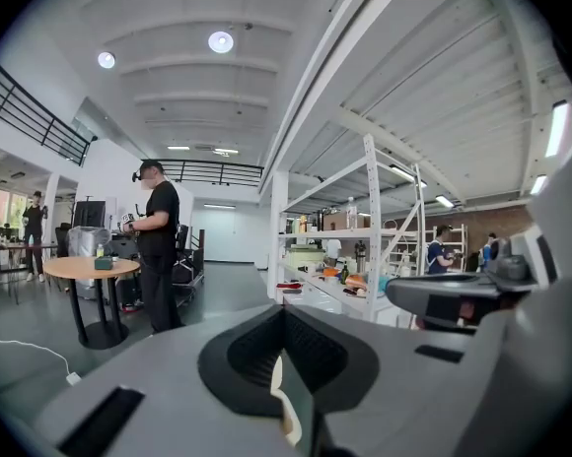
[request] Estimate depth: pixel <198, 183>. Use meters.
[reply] I'd estimate 4.102 m.
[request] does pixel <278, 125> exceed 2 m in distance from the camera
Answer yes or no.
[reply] yes
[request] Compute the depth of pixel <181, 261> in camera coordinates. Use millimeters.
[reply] Close to 2092 mm.
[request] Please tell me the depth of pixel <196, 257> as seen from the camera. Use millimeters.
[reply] Looks like 2376 mm.
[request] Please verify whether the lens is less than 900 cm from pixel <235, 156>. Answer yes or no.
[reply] yes
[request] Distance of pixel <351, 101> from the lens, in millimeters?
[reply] I'd estimate 1231 mm.
